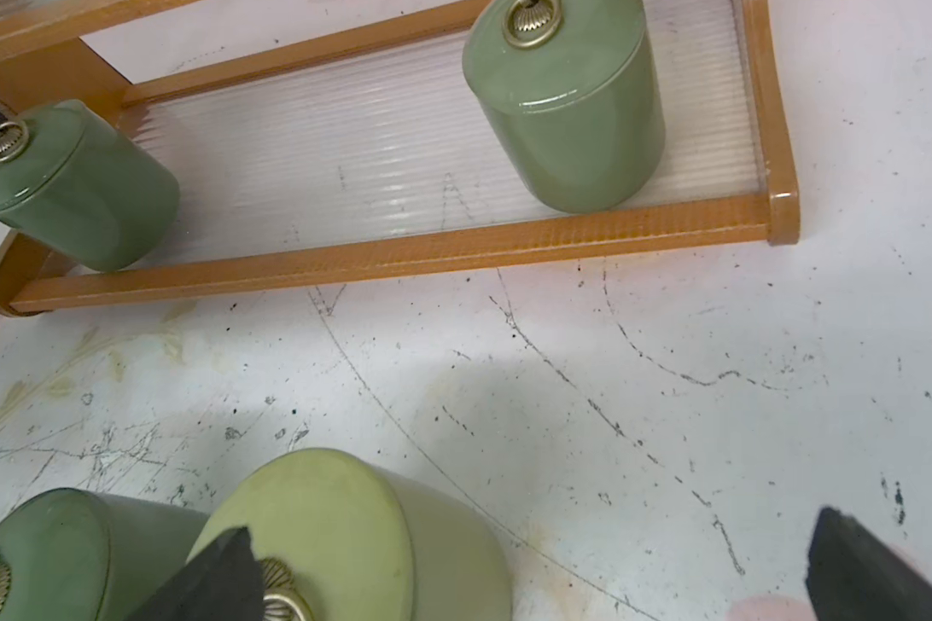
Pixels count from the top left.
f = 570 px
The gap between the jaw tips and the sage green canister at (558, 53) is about 15.8 cm.
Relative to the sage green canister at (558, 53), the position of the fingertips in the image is lower.
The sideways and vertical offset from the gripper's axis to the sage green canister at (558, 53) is 0.8 cm to the right and 4.8 cm up.
